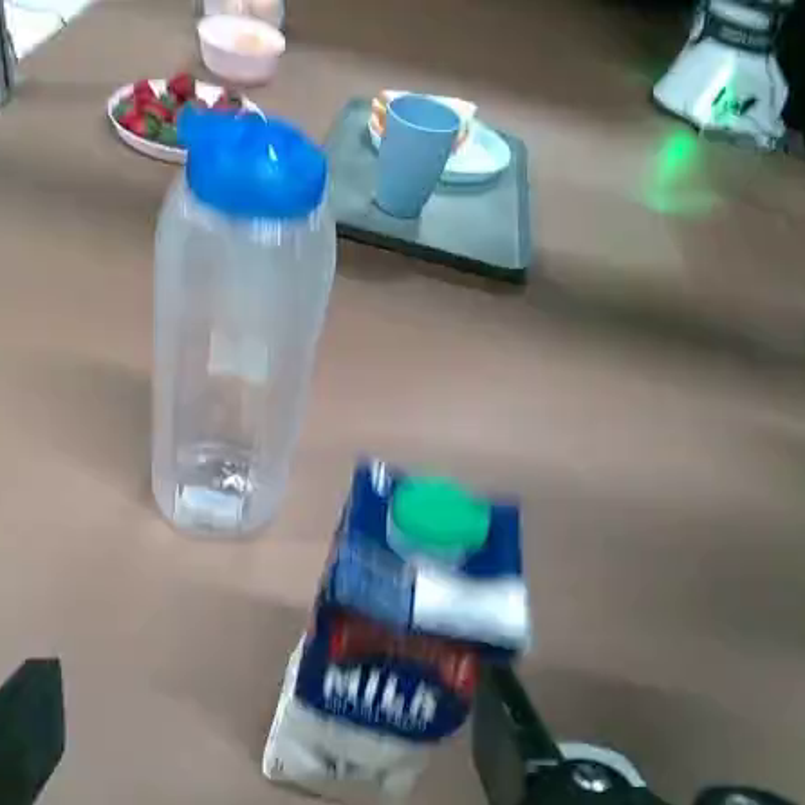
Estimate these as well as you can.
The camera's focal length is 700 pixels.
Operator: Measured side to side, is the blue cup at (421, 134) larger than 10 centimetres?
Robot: No.
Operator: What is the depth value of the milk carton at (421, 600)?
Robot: About 24.0 centimetres.
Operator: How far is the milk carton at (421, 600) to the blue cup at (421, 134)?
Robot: approx 57.1 centimetres
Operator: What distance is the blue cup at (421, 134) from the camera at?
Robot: The camera is 68.1 centimetres from the blue cup at (421, 134).
